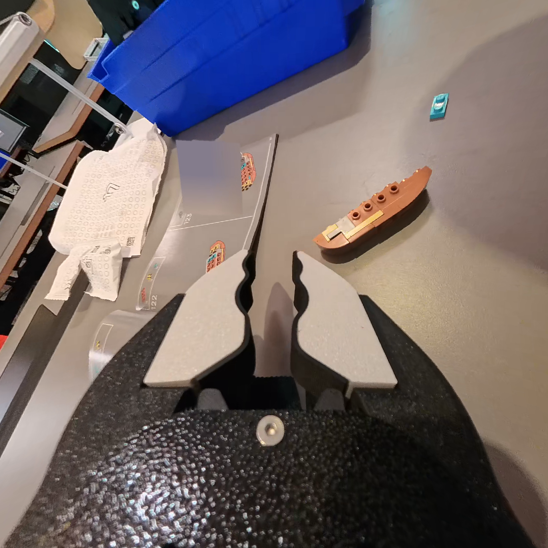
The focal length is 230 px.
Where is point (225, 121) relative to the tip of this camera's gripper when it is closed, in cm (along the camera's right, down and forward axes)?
(-5.9, -17.7, 14.1)

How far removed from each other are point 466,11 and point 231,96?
0.726 feet

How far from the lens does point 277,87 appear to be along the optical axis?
0.835 feet

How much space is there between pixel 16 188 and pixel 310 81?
180.74 inches

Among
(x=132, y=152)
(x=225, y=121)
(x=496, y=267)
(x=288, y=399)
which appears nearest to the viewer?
(x=496, y=267)

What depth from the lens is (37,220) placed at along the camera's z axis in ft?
3.782

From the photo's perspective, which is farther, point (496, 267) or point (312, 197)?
point (312, 197)

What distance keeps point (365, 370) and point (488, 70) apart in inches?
8.16

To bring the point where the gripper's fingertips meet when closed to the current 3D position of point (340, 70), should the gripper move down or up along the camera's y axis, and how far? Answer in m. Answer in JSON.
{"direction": "up", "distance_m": 0.178}

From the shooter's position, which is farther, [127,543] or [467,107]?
[467,107]

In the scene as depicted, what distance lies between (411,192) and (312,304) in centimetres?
9.1

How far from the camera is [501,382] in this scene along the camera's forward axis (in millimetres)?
97

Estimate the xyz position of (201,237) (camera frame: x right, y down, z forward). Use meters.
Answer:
(-0.069, -0.035, 0.219)

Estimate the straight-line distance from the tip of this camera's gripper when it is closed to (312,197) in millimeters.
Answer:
68

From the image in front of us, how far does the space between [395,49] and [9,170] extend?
13.788 ft

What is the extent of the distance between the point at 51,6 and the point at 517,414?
2.097 ft

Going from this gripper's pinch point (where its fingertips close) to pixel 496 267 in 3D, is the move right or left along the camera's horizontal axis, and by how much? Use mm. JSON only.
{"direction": "right", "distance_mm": 108}

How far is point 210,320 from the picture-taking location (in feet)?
0.264

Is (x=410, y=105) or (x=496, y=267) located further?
(x=410, y=105)

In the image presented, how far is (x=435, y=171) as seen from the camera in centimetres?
14.0

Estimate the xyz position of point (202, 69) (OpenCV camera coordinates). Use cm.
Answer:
(-7.7, -22.0, 24.7)

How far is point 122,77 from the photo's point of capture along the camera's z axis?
264 millimetres

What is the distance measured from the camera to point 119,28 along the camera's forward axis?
0.834 feet

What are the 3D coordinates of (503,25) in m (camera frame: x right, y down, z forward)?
(0.151, -0.163, 0.151)

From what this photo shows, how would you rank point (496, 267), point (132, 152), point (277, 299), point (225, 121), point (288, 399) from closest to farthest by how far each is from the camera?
point (496, 267), point (288, 399), point (277, 299), point (225, 121), point (132, 152)

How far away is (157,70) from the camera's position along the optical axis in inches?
9.90

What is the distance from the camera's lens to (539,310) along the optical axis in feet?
0.324
